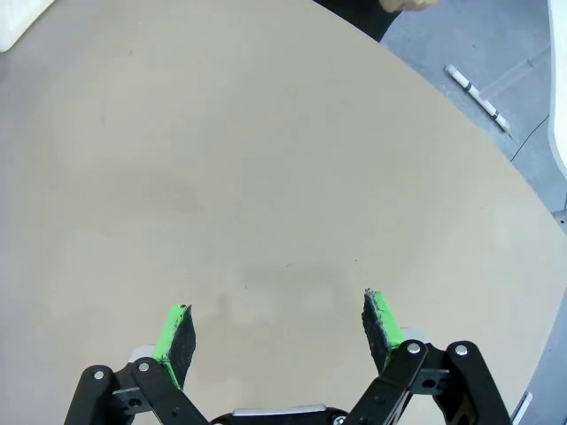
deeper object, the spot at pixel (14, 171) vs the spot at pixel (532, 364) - The spot at pixel (532, 364).
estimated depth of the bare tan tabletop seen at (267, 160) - 280 millimetres.
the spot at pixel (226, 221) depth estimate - 266 millimetres.
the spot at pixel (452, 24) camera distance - 1212 millimetres.
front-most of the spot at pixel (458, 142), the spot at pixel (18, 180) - The spot at pixel (18, 180).
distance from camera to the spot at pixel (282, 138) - 285 millimetres.
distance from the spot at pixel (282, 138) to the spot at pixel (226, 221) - 92 millimetres.
